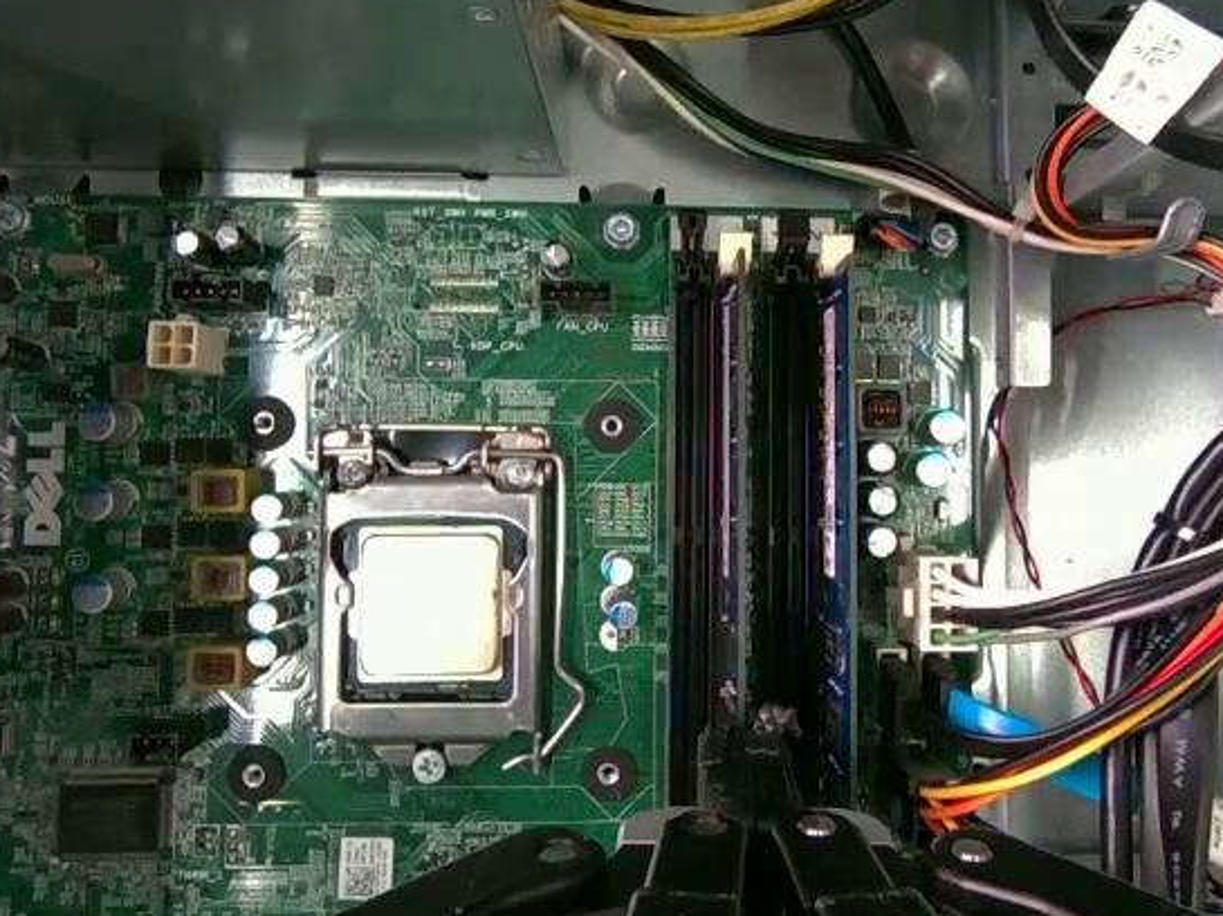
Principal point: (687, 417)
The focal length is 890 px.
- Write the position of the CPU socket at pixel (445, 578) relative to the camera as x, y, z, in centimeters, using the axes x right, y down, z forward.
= [-5.1, 3.4, 18.7]
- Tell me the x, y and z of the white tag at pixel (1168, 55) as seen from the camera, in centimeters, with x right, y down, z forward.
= [6.9, -5.2, 12.7]
